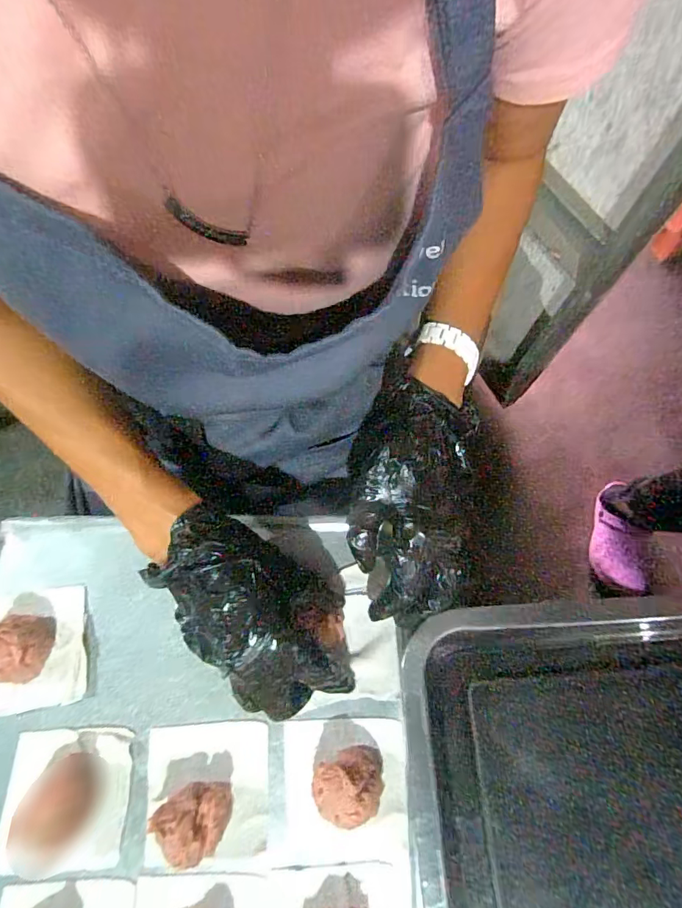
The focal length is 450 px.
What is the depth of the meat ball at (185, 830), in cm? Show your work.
Opposite edges: (190, 783), (190, 868)
Real span ~ 5.4 cm
Span in pixels = 868 - 783 = 85 px
Distance from the camera = focal length * real span / span in pixels = 450 * 5.4 / 85 = 28.6 cm
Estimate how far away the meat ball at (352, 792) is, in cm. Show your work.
Opposite edges: (350, 746), (350, 829)
Real span ~ 5.4 cm
Span in pixels = 829 - 746 = 83 px
Distance from the camera = focal length * real span / span in pixels = 450 * 5.4 / 83 = 29.3 cm
